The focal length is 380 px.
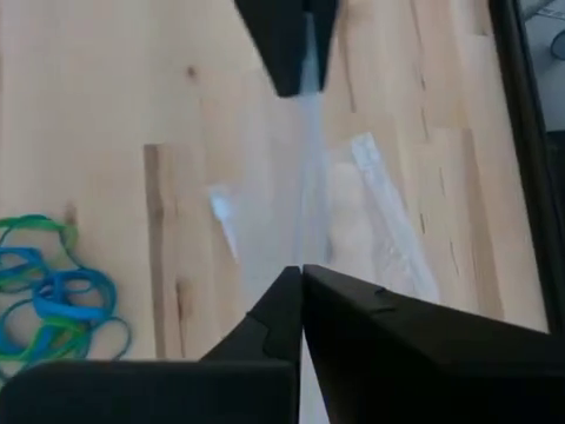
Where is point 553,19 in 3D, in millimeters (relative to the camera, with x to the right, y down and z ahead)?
(981, -697, 1422)

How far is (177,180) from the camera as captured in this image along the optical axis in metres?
0.276

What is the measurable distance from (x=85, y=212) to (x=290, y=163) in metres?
0.156

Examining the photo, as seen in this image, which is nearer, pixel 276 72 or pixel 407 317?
pixel 407 317

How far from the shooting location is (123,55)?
10.94 inches

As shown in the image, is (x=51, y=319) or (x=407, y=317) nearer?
(x=407, y=317)

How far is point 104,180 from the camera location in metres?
0.260

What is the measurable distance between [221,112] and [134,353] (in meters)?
0.186

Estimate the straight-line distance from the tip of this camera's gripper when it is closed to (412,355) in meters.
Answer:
0.059

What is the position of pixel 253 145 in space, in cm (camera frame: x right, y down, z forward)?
(-2.3, -5.2, 30.1)

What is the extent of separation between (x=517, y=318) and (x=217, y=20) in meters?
0.377

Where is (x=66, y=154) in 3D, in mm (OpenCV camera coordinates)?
(-149, -39, 254)

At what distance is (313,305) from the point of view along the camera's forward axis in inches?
3.16

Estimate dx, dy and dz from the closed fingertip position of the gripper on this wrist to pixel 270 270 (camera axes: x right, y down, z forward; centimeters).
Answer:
(-1.5, 2.5, 18.0)

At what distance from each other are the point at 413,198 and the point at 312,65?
0.264 metres

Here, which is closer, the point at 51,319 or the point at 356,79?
the point at 51,319

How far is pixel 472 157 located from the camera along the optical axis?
14.81 inches

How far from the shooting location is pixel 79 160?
25.6 centimetres

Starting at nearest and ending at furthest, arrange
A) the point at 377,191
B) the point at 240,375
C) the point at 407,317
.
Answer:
the point at 240,375, the point at 407,317, the point at 377,191

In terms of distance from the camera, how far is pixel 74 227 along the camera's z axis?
0.815 feet

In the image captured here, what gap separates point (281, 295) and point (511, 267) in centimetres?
36.2

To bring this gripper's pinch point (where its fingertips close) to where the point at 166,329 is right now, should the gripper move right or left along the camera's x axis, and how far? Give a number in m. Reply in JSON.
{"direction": "left", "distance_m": 0.085}

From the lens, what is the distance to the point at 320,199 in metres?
0.313

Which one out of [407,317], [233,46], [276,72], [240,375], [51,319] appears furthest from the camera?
[233,46]

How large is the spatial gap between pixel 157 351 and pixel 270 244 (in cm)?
11.0

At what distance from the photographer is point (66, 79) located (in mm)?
262

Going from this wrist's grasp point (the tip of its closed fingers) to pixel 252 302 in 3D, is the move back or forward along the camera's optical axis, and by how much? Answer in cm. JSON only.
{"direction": "forward", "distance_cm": 17.2}
